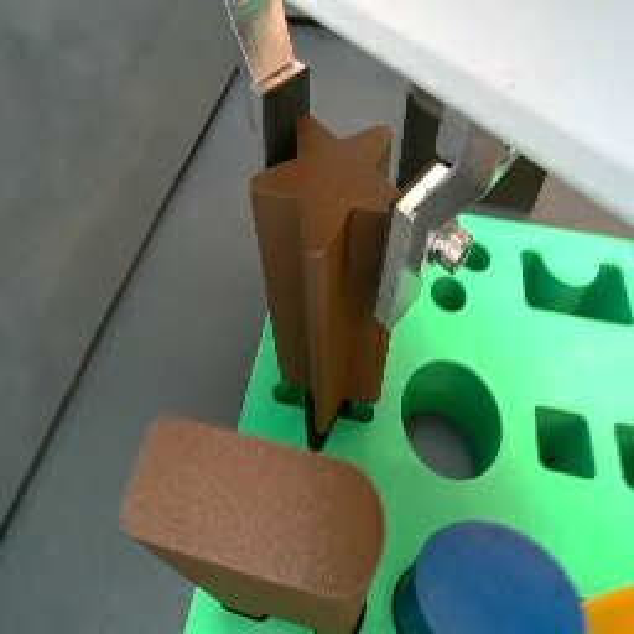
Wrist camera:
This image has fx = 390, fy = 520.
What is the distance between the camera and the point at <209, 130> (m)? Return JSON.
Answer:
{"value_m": 0.417}
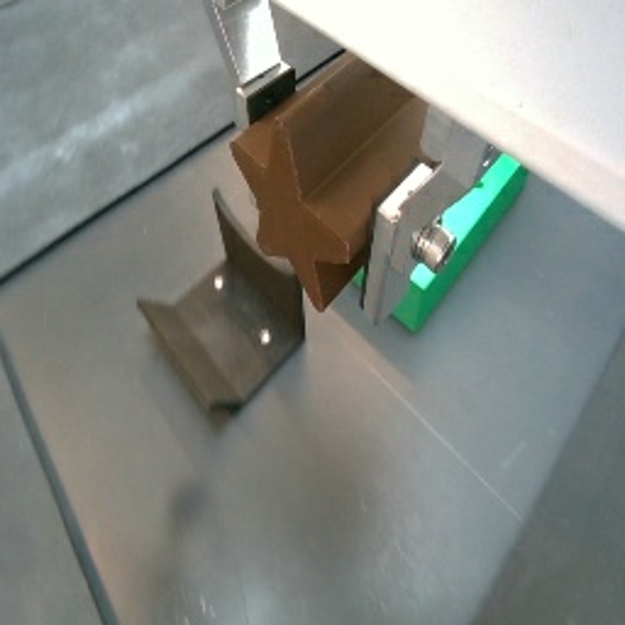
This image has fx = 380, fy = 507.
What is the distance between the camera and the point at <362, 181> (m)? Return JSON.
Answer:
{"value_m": 0.125}
